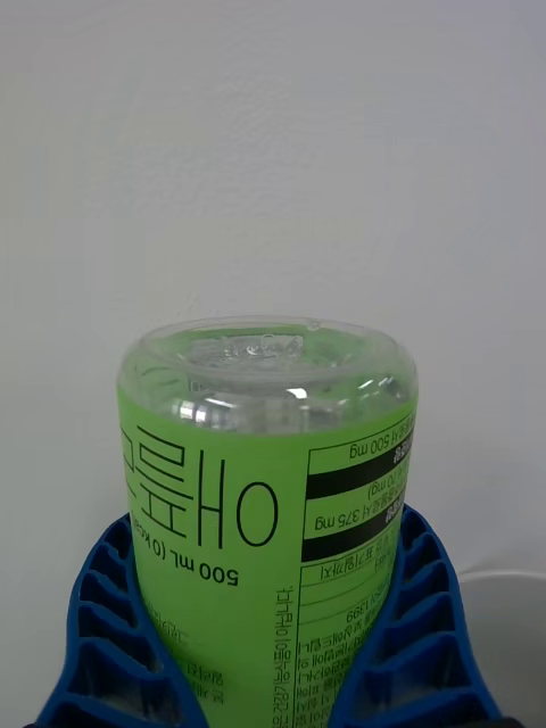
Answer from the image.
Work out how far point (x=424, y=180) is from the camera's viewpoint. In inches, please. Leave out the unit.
12.5
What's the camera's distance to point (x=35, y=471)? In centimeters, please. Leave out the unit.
30.8
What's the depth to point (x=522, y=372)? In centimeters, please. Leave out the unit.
33.7
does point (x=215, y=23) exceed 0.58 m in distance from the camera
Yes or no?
No
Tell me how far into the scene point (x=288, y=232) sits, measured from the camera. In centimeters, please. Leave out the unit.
31.8
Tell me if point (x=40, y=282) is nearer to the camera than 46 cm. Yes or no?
Yes
